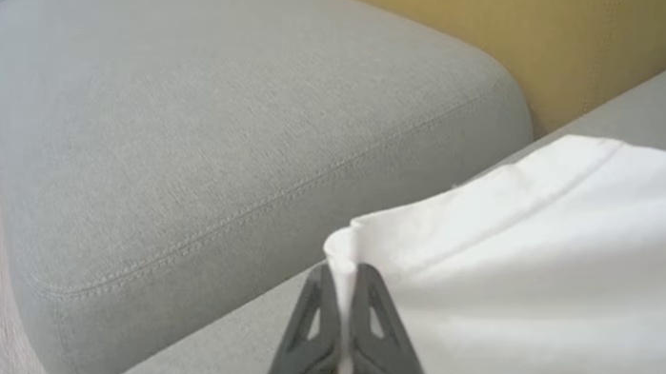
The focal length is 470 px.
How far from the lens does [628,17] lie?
1.583 feet

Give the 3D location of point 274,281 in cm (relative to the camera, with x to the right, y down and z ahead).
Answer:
(-5.0, 8.3, 40.4)

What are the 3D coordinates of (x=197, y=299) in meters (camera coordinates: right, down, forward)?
(-0.111, 0.093, 0.379)

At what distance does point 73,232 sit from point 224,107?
0.183 m

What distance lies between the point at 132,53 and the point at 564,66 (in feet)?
1.736

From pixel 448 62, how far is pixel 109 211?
0.377 metres

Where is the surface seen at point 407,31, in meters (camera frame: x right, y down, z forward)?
(0.094, -0.193, 0.603)

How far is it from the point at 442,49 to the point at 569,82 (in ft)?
0.494

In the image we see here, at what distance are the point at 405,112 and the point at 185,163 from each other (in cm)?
21.4

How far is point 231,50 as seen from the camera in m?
0.581

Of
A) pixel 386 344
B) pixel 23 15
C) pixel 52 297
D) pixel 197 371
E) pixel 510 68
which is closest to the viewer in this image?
pixel 386 344

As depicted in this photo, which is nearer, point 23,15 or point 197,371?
point 197,371

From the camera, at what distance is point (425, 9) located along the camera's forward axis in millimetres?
676

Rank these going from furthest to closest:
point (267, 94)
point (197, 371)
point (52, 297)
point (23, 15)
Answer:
point (23, 15) → point (267, 94) → point (52, 297) → point (197, 371)

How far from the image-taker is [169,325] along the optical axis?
1.220 ft

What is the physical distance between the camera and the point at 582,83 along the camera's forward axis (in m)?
0.533

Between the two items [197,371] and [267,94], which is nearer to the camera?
[197,371]

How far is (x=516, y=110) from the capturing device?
1.747 feet

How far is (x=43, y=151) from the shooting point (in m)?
0.488

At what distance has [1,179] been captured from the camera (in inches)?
19.82

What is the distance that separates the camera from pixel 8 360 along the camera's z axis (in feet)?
2.387

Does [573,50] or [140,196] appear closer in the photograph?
[140,196]

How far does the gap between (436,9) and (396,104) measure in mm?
255
